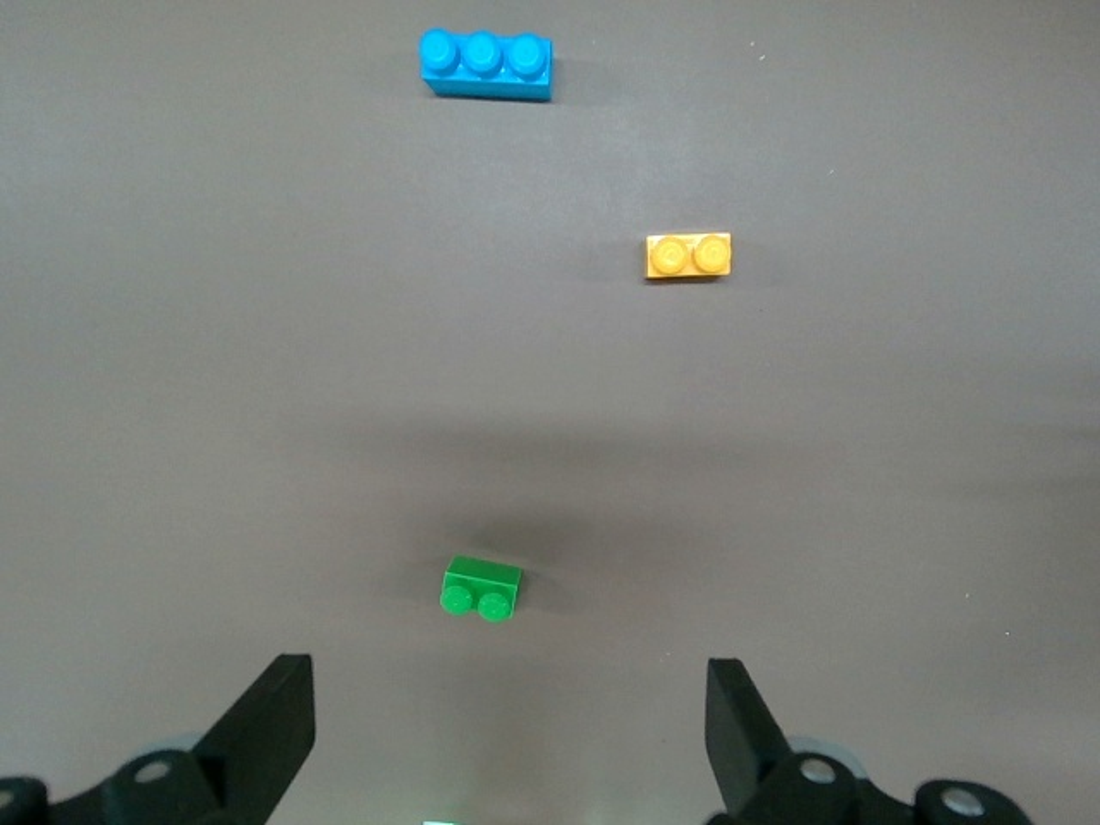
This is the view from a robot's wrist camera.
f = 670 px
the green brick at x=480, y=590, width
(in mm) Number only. 44
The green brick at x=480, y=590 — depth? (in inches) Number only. 22.0
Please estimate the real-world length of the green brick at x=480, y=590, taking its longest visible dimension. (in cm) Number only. 6.5
